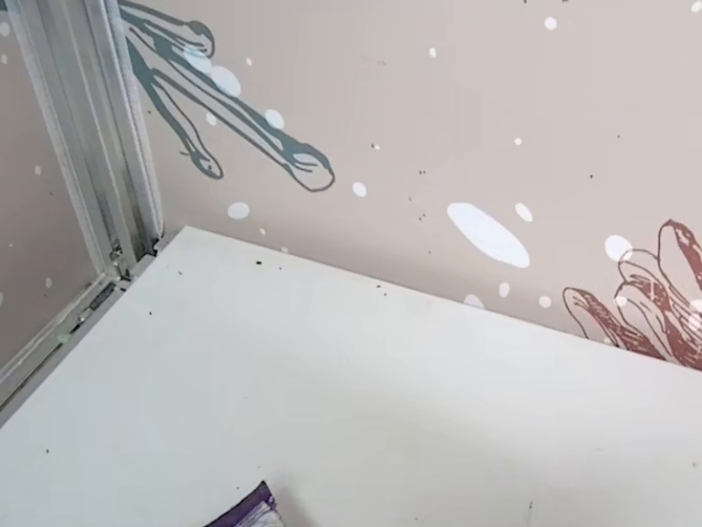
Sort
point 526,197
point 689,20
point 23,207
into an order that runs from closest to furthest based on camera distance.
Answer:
point 689,20 < point 526,197 < point 23,207

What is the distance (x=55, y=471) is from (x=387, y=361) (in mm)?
195

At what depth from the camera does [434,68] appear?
17.93 inches

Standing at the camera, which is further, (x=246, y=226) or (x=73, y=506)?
(x=246, y=226)

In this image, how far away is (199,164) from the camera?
565 millimetres

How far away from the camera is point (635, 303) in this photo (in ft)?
1.567

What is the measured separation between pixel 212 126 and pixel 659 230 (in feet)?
1.022

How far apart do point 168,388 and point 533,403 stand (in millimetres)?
225

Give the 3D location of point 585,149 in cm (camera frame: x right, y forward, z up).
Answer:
(14.8, 44.0, 6.7)

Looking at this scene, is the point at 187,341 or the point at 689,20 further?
the point at 187,341

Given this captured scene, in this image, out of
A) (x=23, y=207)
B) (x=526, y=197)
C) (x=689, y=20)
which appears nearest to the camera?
(x=689, y=20)

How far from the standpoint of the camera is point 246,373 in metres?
0.469

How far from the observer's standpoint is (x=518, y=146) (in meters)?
0.457

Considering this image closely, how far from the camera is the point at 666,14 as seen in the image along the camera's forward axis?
384 millimetres

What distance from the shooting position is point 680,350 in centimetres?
47.9

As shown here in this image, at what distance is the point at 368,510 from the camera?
38.9 centimetres

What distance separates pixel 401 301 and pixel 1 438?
249 mm

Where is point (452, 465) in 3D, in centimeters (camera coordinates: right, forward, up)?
(6.0, 40.9, -11.2)

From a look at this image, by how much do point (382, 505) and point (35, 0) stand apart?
0.345m

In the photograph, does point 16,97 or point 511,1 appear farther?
point 16,97

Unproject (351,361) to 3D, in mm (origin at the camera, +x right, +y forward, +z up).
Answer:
(2, 474, -61)

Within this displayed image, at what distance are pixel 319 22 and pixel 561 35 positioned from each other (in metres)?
0.147

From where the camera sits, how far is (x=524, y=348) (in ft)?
1.584
